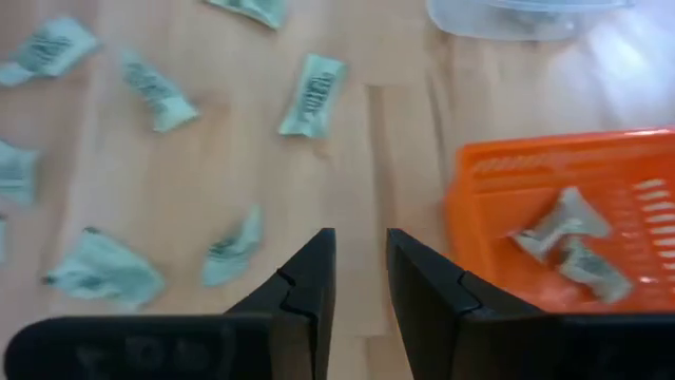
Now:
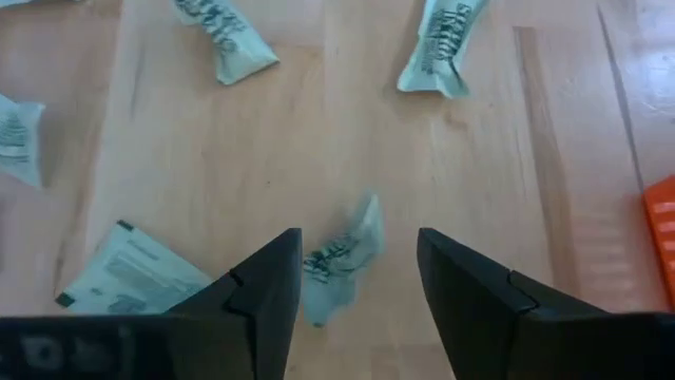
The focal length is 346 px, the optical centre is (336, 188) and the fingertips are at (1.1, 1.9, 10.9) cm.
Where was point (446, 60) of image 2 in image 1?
[312, 112]
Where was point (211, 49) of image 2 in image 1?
[148, 111]
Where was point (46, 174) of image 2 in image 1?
[37, 198]
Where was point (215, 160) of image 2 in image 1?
[152, 185]
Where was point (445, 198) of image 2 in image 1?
[310, 207]
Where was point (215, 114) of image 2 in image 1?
[153, 153]
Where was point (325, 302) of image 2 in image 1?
[218, 273]
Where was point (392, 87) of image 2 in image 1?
[276, 131]
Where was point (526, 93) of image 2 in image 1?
[372, 133]
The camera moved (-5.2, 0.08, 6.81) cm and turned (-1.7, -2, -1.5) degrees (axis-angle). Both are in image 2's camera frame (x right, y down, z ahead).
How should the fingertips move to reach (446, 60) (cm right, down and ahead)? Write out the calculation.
Match in image 1: (312, 112)
Lens distortion: small
Without the rotation = (312, 112) rotated by (1.7, 2, 1.5) degrees = (326, 101)
Disparity in x = 326 - 446 = -120 px
Pixels from centre = 326 - 336 = -10 px
Depth = (focal length * move right - pixels from centre * move ahead) / disparity = (346 * (-5.2) - (-10) * 6.81) / (-120) = (-1799.2 - (-68.1)) / (-120) = -1731.1 / (-120) = 14.4 cm
Right of the camera = (x - centre x) * depth / focal length = (446 - 336) * 14.4 / 346 = 4.6 cm
Down from the camera = (y - centre y) * depth / focal length = (60 - 188) * 14.4 / 346 = -5.3 cm
Offset = (right, down, depth) - fingertips = (4.6, -5.3, 14.4) - (1.1, 1.9, 10.9) = (3.5, -7.2, 3.5) cm
Would the fingertips close on that exact spot? no
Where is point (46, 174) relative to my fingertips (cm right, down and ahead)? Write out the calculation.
Match in image 1: (37, 198)
Lens distortion: small, but there's too little parallax to triangulate reliably
Estimated depth ~ 13.1 cm
Right of the camera = (x - centre x) * depth / focal length = (46 - 336) * 13.1 / 346 = -11.0 cm
Down from the camera = (y - centre y) * depth / focal length = (174 - 188) * 13.1 / 346 = -0.5 cm
Offset = (right, down, depth) - fingertips = (-11.0, -0.5, 13.1) - (1.1, 1.9, 10.9) = (-12.1, -2.4, 2.2) cm
Would the fingertips close on that exact spot? no
